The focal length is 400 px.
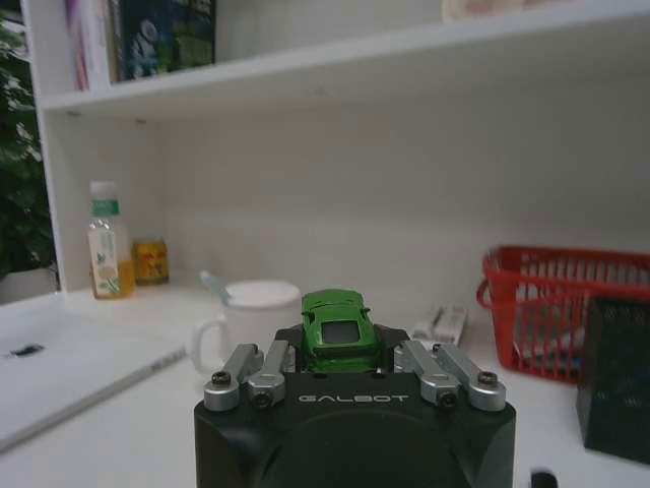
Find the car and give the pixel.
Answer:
(340, 327)

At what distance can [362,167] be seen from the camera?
661mm

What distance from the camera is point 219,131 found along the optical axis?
2.632ft

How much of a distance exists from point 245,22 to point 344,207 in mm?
395

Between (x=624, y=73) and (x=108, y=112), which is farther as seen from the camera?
(x=108, y=112)

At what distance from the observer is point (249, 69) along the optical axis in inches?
17.84

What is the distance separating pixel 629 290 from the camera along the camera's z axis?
1.142ft

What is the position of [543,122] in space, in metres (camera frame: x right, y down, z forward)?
(0.294, -0.164, 0.521)

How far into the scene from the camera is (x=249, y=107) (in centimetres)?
67.3

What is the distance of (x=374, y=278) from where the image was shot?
68.3 centimetres

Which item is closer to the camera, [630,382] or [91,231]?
[630,382]

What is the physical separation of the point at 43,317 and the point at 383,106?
621 millimetres

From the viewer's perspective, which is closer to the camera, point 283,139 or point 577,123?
point 577,123

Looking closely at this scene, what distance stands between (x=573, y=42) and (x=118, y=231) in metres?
0.688

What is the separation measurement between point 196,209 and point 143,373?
1.635 ft

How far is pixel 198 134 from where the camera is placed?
32.76 inches

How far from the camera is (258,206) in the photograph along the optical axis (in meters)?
0.784

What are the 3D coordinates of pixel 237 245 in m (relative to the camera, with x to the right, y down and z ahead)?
(-0.175, -0.002, 0.829)
